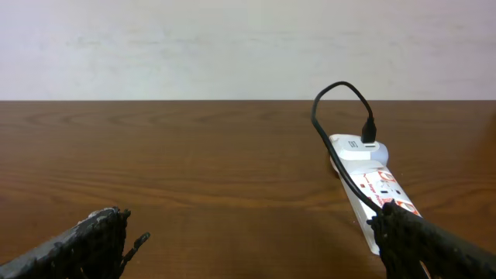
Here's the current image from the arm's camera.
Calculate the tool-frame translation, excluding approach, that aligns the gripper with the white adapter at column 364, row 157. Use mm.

You'd move 155 millimeters right and 89 millimeters down.

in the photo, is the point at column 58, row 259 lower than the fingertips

Yes.

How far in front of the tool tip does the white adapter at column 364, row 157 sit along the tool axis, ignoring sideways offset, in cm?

Looks like 22.0 centimeters.

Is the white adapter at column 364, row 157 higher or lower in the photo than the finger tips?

The white adapter at column 364, row 157 is higher in the photo.

